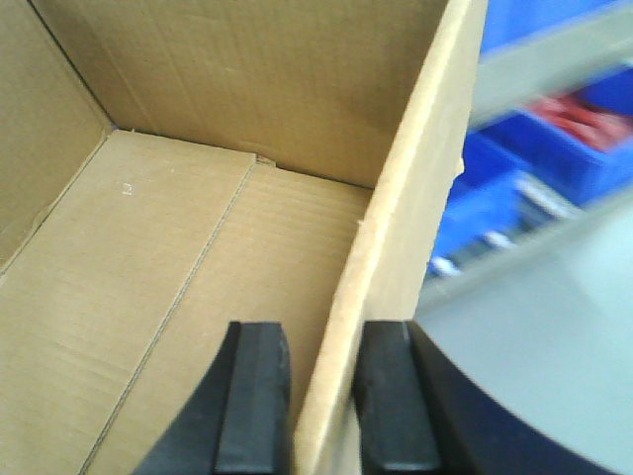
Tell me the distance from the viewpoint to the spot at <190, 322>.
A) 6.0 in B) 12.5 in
B)
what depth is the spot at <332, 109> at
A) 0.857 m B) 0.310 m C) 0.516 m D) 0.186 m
B)
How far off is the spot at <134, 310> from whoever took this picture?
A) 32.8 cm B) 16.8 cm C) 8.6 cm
A)
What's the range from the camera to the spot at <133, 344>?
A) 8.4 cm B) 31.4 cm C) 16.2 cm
B)
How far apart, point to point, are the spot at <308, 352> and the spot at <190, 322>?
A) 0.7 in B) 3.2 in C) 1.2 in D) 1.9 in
B)
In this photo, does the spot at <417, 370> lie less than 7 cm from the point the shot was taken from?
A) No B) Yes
A)
